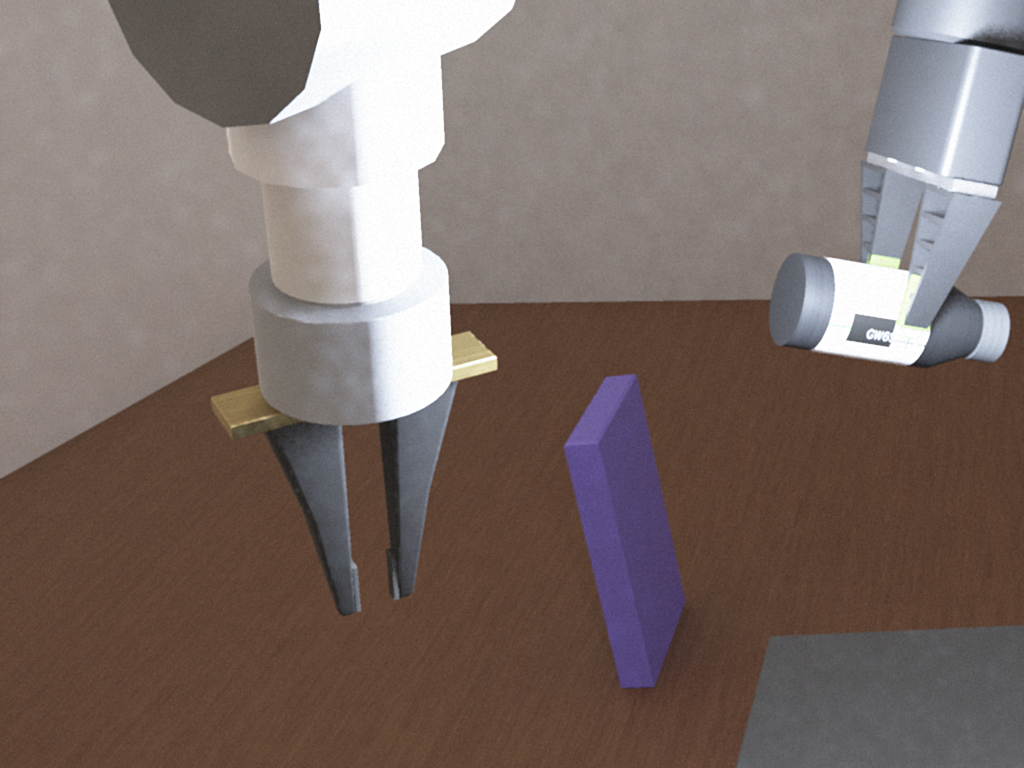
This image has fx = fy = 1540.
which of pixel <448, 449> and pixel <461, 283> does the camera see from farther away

Pixel <461, 283>

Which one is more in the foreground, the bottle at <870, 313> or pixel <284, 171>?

Pixel <284, 171>

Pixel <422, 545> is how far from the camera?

2.89 m

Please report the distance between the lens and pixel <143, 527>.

3.30 m

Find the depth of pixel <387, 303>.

0.53 m

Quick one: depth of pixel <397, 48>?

0.47 m

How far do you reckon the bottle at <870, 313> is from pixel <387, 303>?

0.29 m

